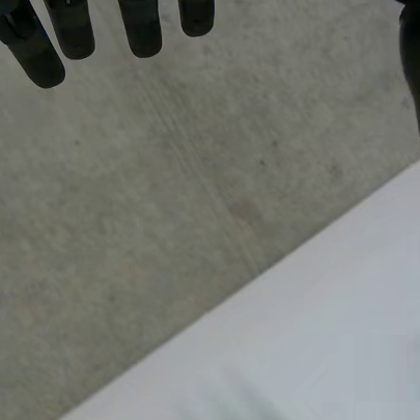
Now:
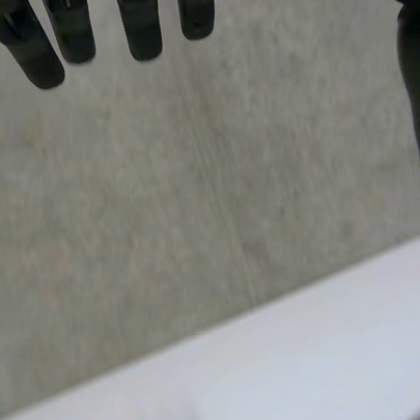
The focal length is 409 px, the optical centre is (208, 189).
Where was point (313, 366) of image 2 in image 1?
[336, 309]
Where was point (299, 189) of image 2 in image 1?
[275, 136]
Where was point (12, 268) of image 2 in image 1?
out of view
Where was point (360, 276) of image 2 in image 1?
[362, 214]
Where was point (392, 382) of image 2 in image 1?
out of view
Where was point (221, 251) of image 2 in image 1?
[206, 219]
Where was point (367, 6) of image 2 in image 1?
out of view
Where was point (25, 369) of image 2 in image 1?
[7, 401]
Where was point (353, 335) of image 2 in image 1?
[371, 267]
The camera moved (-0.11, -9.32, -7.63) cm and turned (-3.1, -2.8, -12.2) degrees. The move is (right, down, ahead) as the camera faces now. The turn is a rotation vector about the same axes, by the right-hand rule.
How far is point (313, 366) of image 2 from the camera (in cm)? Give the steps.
Match in image 1: (336, 309)
Lens distortion: small
With the camera's turn undone = (336, 309) rotated by (3.1, 2.8, 12.2) degrees = (330, 313)
Shift in y = 313 - 366 = -53 px
Pixels from centre = 313 - 189 = 124 px
Depth = (focal length * move down - pixels from centre * move ahead) / shift = (409 * (-9.32) - 124 * (-7.63)) / (-53) = (-3811.88 - (-946.12)) / (-53) = -2865.76 / (-53) = 54.1 cm
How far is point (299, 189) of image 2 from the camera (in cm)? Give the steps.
Match in image 1: (275, 136)
Lens distortion: small
With the camera's turn undone = (275, 136) rotated by (3.1, 2.8, 12.2) degrees = (308, 131)
Shift in y = 131 - 189 = -58 px
Pixels from centre = 131 - 189 = -58 px
Depth = (focal length * move down - pixels from centre * move ahead) / shift = (409 * (-9.32) - (-58) * (-7.63)) / (-58) = (-3811.88 - 442.54) / (-58) = -4254.42 / (-58) = 73.4 cm
